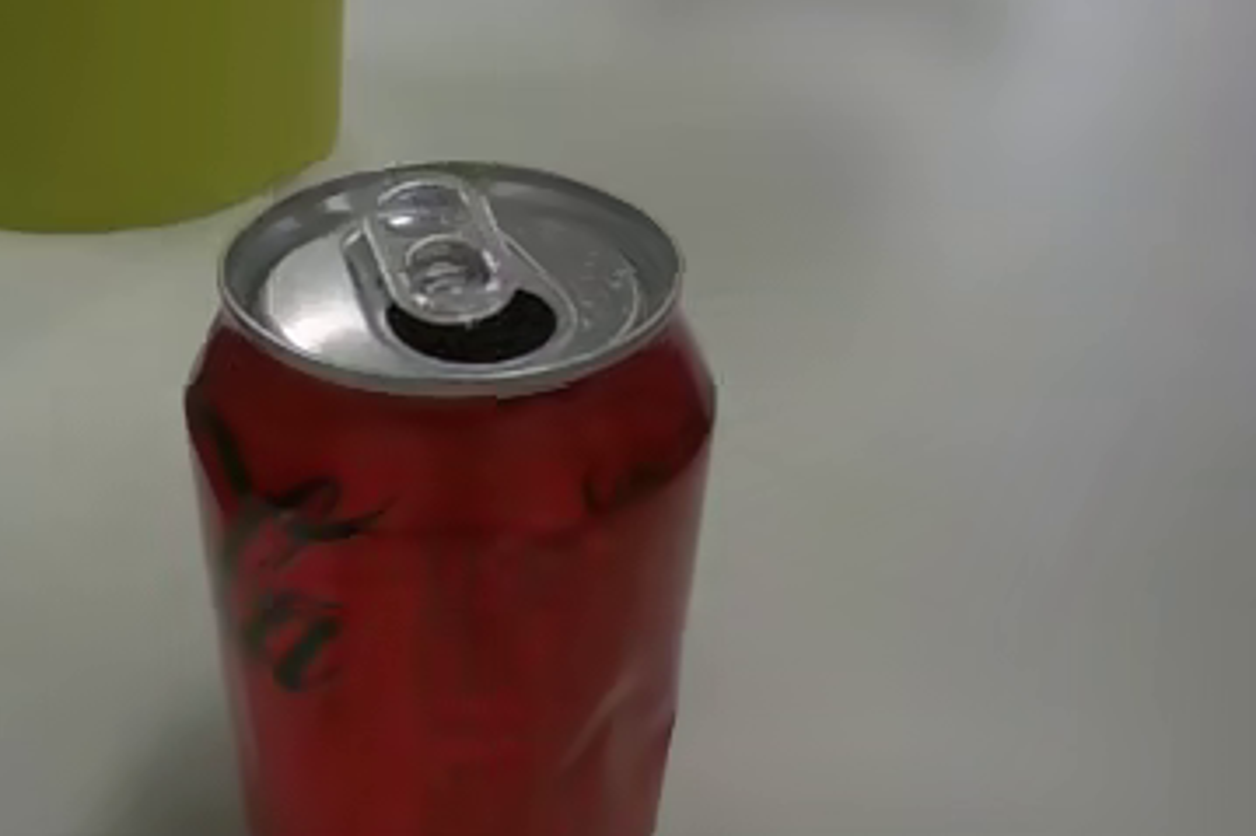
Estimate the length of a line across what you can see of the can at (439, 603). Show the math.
Actual size ≈ 6.2 cm
Edge pixels: (222, 636), (692, 565)
Size in pixels = √((692 − 222)² + (636 − 565)²) = 475 px
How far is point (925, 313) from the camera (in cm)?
40.4
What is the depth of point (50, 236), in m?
0.447
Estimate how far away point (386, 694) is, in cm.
17.1
